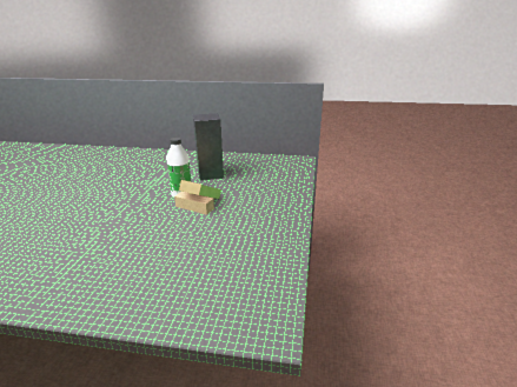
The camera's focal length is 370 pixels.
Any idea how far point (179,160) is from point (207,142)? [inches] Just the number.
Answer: 6
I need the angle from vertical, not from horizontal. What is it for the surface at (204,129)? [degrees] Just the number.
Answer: 0
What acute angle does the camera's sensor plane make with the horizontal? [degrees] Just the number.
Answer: 64
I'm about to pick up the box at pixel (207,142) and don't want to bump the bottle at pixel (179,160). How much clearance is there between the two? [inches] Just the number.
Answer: 3
